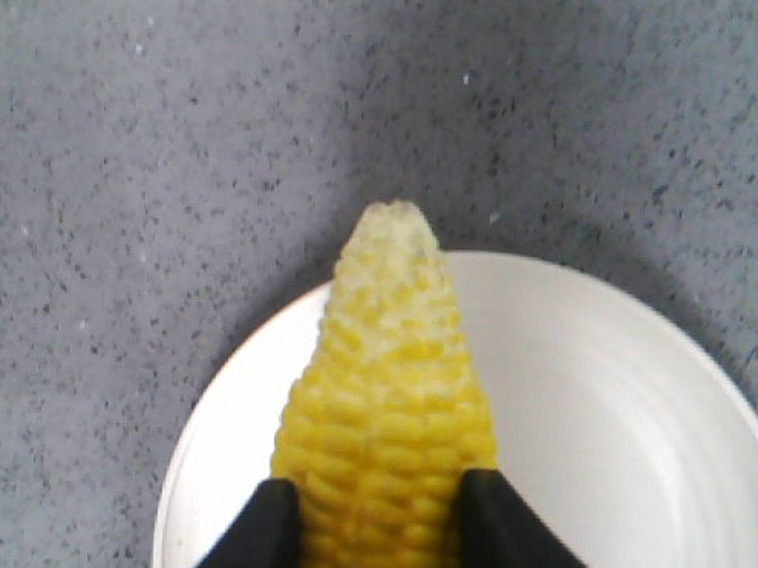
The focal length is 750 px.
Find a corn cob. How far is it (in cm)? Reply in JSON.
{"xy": [386, 414], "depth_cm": 11.1}
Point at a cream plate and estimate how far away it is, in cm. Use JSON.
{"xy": [634, 447], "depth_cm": 23.0}
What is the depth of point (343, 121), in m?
0.26
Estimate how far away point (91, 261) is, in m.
0.27
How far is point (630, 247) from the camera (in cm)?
24.0
